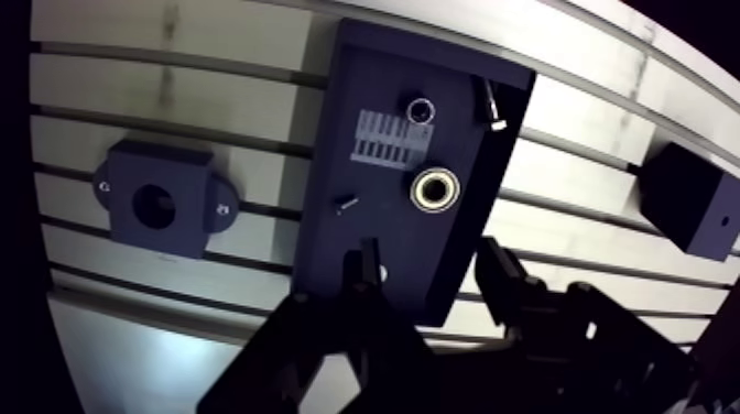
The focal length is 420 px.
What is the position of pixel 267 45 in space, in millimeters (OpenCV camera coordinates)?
(-56, -106, 253)

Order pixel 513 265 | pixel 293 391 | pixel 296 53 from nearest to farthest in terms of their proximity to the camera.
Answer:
pixel 293 391, pixel 513 265, pixel 296 53

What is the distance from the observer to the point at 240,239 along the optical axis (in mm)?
318

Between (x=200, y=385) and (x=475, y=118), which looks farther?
(x=200, y=385)

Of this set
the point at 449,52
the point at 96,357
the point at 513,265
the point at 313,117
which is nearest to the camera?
the point at 513,265

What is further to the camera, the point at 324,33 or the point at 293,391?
the point at 324,33

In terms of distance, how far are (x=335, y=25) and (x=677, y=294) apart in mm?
468

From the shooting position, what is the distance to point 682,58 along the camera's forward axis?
260mm

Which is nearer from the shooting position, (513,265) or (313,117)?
(513,265)

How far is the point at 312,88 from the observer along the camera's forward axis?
0.879 ft

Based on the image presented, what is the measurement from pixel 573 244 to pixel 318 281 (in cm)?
22.3

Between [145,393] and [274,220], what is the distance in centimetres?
26.2

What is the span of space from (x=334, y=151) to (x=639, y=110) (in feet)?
0.853

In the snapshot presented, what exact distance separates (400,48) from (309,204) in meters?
0.118

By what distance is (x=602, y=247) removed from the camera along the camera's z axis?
0.341 meters

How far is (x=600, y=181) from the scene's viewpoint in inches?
12.16

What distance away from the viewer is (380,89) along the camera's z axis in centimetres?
26.4

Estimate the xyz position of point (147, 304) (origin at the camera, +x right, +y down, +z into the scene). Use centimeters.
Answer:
(-18.8, 8.5, 34.6)

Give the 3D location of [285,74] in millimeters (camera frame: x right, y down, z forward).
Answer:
(-46, -92, 272)

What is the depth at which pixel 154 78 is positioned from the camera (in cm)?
25.6

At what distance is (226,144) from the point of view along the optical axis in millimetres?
283

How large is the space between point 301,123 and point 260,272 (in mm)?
127

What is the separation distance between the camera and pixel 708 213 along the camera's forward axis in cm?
24.7
